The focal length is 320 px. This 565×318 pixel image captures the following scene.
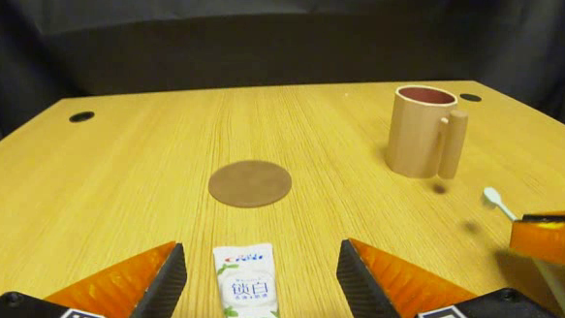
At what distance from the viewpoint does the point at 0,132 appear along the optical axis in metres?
0.51

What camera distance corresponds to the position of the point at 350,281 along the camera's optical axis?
13.2cm

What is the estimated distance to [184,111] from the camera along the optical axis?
529 mm

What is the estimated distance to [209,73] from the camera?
610 mm

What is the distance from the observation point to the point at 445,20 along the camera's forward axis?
607 millimetres

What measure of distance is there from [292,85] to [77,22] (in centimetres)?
50.0

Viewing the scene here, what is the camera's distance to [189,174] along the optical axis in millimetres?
351

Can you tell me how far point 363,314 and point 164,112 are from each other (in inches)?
19.98

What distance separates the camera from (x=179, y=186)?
0.33m

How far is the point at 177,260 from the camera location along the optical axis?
5.26 inches

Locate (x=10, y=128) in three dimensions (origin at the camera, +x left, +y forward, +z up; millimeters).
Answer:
(661, 537, 58)

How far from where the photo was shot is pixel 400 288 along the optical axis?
10.7cm

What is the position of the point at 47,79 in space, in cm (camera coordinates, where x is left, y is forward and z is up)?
(53.9, 54.1, 19.2)

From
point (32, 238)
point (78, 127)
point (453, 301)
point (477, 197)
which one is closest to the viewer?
point (453, 301)

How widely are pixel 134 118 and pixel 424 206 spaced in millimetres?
474

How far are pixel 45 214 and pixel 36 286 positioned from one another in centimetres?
11.2

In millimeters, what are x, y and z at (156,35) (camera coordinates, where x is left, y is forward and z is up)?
(254, 541, 279)

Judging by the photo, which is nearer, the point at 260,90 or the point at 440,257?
the point at 440,257

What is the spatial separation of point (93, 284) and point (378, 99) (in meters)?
0.58

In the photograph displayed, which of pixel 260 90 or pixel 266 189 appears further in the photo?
pixel 260 90

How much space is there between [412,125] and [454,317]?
0.864 feet

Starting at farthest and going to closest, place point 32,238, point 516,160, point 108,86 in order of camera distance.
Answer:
point 108,86 > point 516,160 > point 32,238

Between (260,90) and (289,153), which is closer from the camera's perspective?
(289,153)
